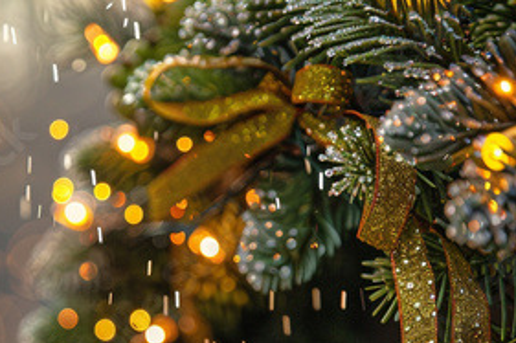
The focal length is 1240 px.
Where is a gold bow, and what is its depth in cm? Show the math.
Position in the image: (245, 132)
Opposite edges: (147, 186), (346, 70)
Apparent size = sqrt((346 - 147)**2 + (186 - 70)**2) = 230 px
Real size ~ 11.7 cm
Depth = focal length * real size / apparent size = 1240 * 11.7 / 230 = 63.1 cm
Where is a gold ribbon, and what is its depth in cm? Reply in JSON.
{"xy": [412, 303], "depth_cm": 54.3}
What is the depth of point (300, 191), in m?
0.65
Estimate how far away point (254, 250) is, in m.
0.63
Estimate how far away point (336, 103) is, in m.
0.59
